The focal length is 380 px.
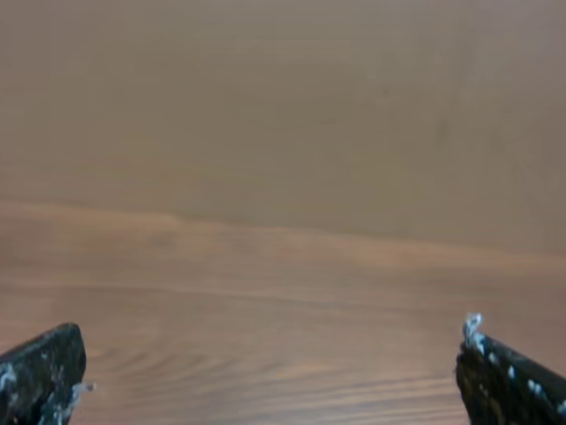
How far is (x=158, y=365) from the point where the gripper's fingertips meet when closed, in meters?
0.339

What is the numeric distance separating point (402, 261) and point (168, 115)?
0.398 m

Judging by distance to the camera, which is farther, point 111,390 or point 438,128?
point 438,128

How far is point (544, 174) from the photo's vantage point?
596mm

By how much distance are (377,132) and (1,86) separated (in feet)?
1.668

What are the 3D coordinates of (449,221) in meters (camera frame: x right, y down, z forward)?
(0.276, 0.015, 0.637)

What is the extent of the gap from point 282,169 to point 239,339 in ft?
0.842

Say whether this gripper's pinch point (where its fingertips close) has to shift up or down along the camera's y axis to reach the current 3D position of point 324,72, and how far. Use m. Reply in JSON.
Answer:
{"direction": "up", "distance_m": 0.215}

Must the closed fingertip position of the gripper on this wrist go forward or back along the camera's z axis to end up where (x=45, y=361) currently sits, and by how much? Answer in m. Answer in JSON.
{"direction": "back", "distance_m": 0.017}

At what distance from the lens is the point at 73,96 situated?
50.2 cm

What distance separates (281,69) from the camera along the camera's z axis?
492 mm

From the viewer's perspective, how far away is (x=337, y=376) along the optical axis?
0.403 meters

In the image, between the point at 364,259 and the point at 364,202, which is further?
the point at 364,202

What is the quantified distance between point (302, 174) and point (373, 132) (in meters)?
0.118

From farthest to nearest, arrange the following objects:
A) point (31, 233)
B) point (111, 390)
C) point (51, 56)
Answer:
point (31, 233)
point (51, 56)
point (111, 390)

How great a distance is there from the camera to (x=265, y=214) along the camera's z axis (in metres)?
0.615

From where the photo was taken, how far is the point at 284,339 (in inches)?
17.04

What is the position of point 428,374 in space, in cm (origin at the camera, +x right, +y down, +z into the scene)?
(15.9, 17.7, 41.7)

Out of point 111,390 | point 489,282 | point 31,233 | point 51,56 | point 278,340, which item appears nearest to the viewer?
point 111,390

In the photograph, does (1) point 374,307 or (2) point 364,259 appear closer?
(1) point 374,307

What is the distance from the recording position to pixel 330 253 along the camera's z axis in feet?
1.872

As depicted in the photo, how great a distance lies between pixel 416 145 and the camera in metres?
0.559

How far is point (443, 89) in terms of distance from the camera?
51.6 centimetres

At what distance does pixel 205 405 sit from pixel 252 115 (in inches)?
14.08

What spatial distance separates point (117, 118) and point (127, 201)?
13.3 centimetres

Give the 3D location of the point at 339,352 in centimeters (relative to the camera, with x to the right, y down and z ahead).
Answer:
(6.2, 15.6, 42.7)

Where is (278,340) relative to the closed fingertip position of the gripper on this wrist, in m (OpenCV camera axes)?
(-0.002, 0.110, 0.335)
